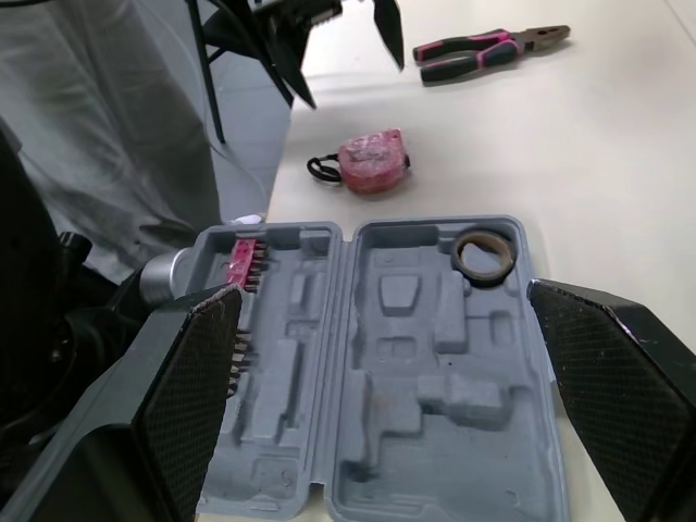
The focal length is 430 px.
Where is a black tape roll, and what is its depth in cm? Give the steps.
Position in the image: (486, 239)
Edge pixels: (462, 234), (504, 276)
Span in pixels = √((504 − 462)² + (276 − 234)²) = 59 px
Real span ≈ 4.2 cm
Depth = focal length × real span / span in pixels = 430 × 4.2 / 59 = 30.6 cm
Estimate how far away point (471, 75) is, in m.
0.43
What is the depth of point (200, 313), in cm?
7.6
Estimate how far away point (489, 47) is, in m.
0.42
